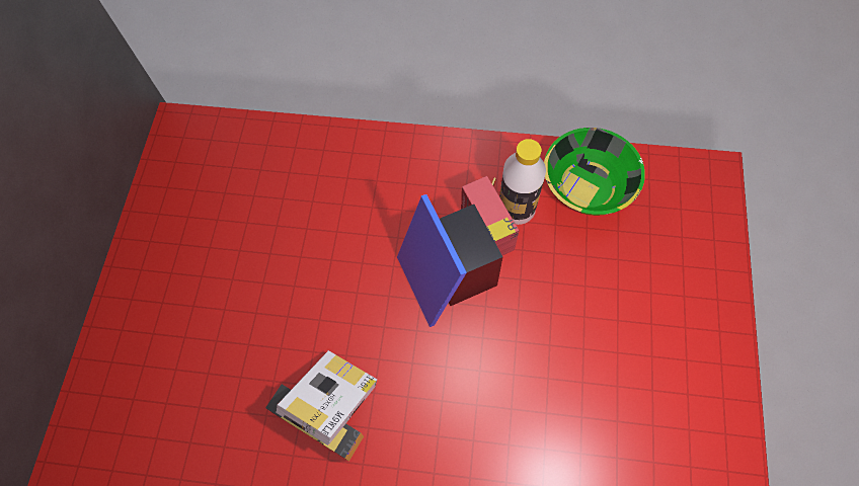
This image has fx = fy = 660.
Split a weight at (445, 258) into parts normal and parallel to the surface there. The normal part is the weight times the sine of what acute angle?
roughly 17 deg
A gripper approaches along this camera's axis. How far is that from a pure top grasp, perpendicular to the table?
roughly 24 deg
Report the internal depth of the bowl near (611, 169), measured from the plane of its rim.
roughly 0.046 m
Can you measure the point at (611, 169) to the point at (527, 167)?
roughly 0.201 m
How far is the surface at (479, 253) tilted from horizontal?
roughly 0 deg
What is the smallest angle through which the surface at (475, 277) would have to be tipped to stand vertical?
roughly 0 deg
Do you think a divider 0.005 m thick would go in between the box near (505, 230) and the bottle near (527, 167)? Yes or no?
yes
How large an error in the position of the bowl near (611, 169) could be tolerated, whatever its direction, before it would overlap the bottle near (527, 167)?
roughly 0.013 m
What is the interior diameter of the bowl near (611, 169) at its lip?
roughly 0.129 m
